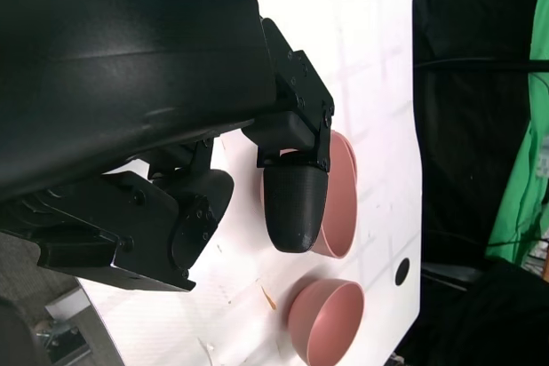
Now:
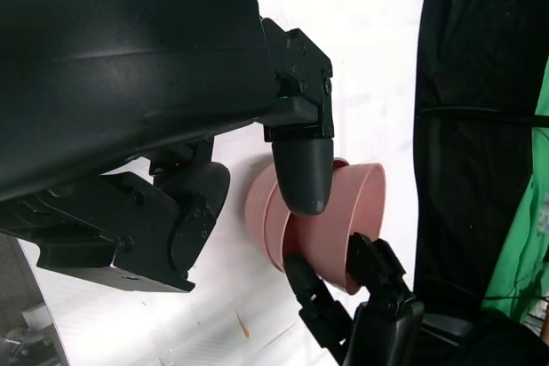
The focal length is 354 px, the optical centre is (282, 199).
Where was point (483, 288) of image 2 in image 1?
[486, 236]
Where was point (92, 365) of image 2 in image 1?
[140, 352]
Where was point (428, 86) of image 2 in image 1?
[421, 40]
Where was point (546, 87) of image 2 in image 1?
[542, 30]
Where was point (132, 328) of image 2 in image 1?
[171, 314]
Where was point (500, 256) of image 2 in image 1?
[501, 203]
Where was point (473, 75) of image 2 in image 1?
[467, 23]
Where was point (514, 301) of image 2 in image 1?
[516, 245]
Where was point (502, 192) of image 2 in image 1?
[500, 141]
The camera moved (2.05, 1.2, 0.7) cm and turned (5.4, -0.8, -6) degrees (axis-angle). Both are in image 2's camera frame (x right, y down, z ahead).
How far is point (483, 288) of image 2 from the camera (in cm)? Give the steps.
In image 1: (486, 236)
Lens distortion: small
With the camera's turn undone = (486, 236) rotated by (-5.4, 0.8, 6) degrees = (489, 293)
Disparity in x = 489 − 483 = 6 px, too small to triangulate
Estimated depth ≈ 96.1 cm
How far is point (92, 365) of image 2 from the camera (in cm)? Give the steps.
In image 1: (140, 352)
Lens distortion: small
With the camera's turn undone = (140, 352) rotated by (-5.4, 0.8, 6) degrees = (122, 376)
Disparity in x = 122 − 92 = 30 px
Pixels from centre = 122 − 282 = -160 px
Depth = (focal length × move right − pixels from centre × move ahead) / disparity = (354 × 2.05 − (-160) × 0.7) / 30 = (725.7 − (-112)) / 30 = 837.7 / 30 = 27.9 cm
